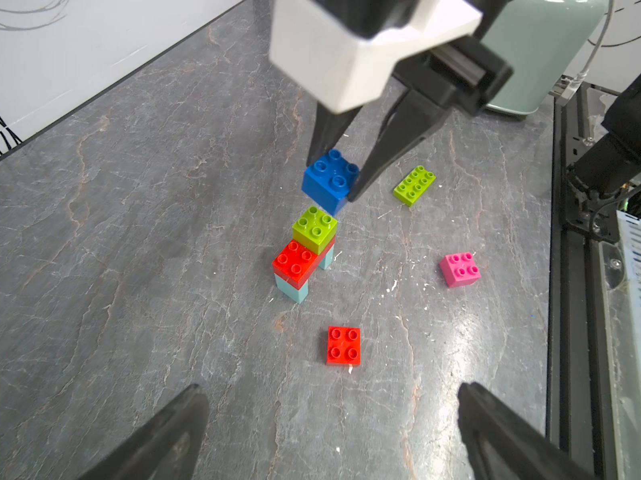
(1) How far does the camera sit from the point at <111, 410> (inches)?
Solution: The point at <111, 410> has a depth from the camera of 9.6 in.
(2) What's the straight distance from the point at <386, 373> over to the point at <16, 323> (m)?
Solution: Between the point at <386, 373> and the point at <16, 323>, the distance is 0.366 m.
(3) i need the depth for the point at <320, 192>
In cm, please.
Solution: The camera is separated from the point at <320, 192> by 18.5 cm.
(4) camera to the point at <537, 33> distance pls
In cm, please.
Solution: The point at <537, 33> sits 36.6 cm from the camera.
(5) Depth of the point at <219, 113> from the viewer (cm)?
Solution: From the lens, the point at <219, 113> is about 44.4 cm away.
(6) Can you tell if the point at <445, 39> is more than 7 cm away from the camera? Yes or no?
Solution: yes
